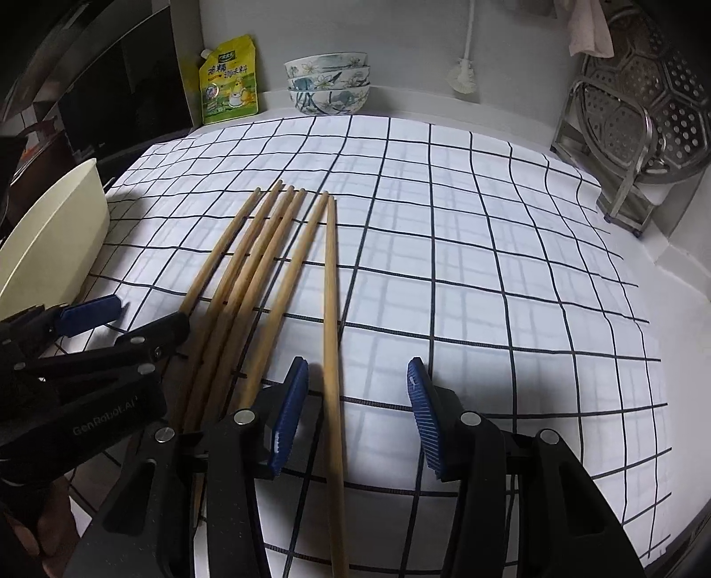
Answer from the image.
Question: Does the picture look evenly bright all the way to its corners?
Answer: No, the corners are darker.

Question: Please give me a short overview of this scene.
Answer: Black gripper jaws with blue pads reach over a surface covered by a checked cloth, where several long wooden sticks lie side by side. Behind them, a packet and a stack of patterned bowls stand near the wall. A pale container is at the left edge, and a metal rack with a perforated pattern is at the right.

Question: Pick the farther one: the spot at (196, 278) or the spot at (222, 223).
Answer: The spot at (222, 223).

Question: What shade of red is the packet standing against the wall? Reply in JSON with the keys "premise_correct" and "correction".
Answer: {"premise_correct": false, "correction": "The packet against the wall is mainly yellow and green, not red."}

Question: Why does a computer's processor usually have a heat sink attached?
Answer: It draws heat away from the processor so that it doesn't overheat.

